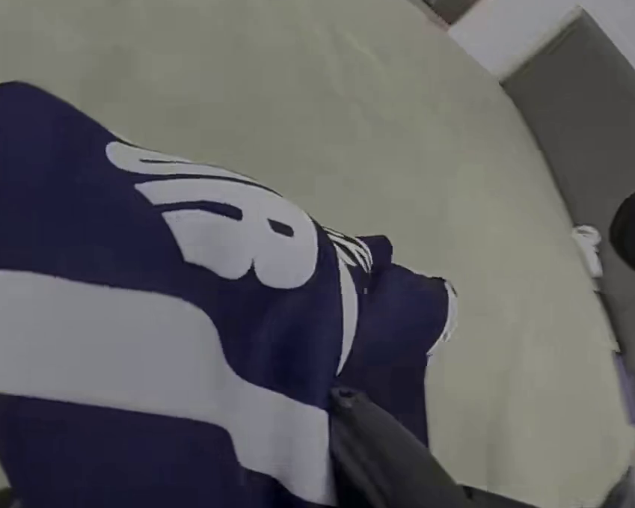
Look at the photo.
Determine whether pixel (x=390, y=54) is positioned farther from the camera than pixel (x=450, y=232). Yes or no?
Yes.
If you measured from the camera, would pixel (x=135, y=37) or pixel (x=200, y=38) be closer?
Pixel (x=135, y=37).
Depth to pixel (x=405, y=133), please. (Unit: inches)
Approx. 20.4 inches.
